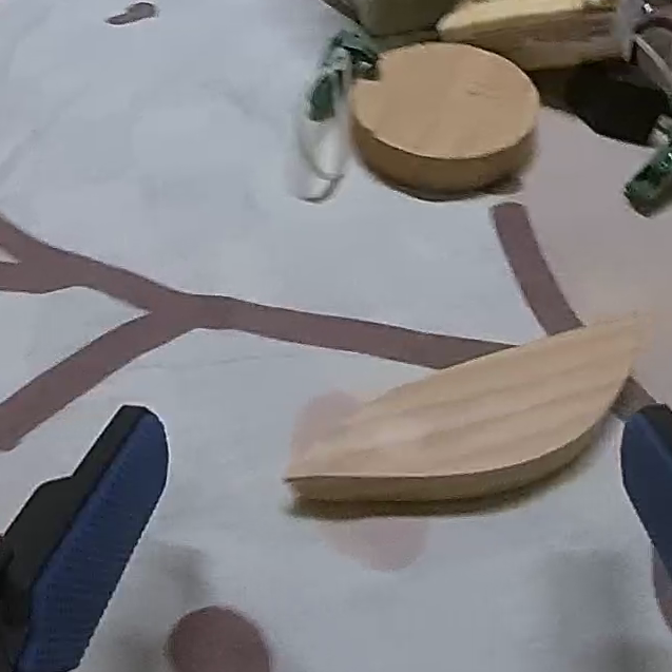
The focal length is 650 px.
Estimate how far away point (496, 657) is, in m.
0.118
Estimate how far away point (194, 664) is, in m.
0.114
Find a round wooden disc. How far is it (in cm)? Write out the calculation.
Position in the image: (444, 120)
Opposite edges: (352, 117), (536, 117)
Size in pixels = 536 - 352 = 184 px
Physical size: about 6.3 cm
Depth = focal length * physical size / size in pixels = 650 * 6.3 / 184 = 22.3 cm
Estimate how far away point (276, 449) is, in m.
0.154
